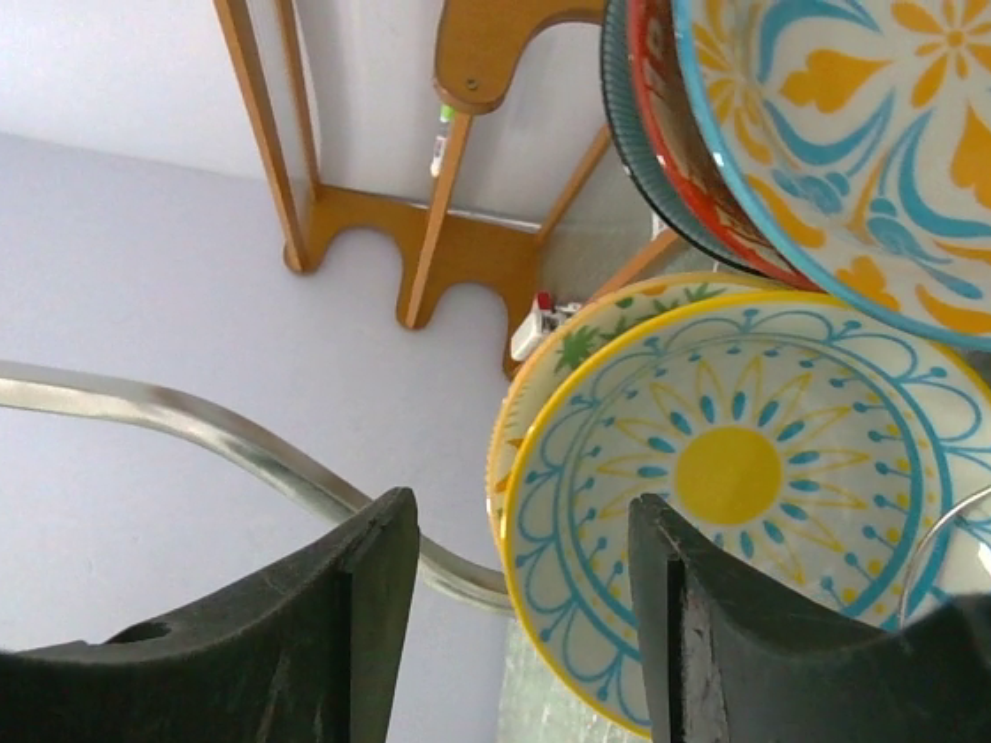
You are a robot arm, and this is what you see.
[request] With respect to the gripper, is the yellow-teal sun-pattern bowl at 809,432 located on the left or on the right?
[reply] right
[request] What advance is still needed to bring the fingertips level with the yellow-teal sun-pattern bowl at 809,432 in inches?
[reply] 1.5
